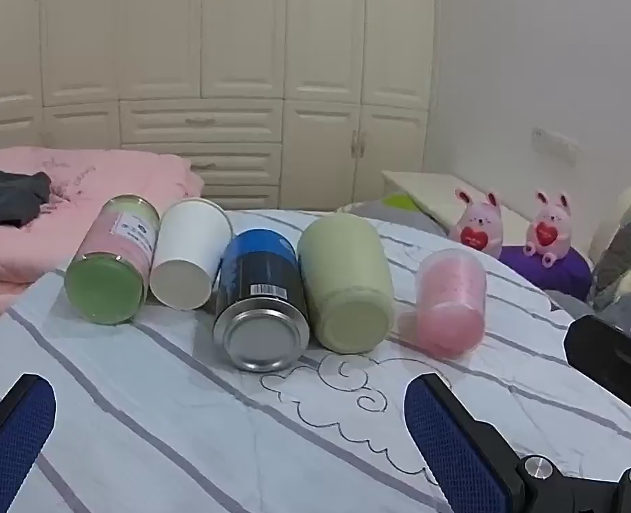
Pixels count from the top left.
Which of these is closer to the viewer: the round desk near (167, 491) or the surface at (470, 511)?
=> the surface at (470, 511)
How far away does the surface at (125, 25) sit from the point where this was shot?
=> about 160.2 centimetres
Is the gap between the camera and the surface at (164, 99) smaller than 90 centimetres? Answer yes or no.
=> no
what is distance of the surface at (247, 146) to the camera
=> about 200.7 centimetres
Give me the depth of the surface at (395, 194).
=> about 164.2 centimetres
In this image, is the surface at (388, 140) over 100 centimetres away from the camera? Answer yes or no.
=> yes
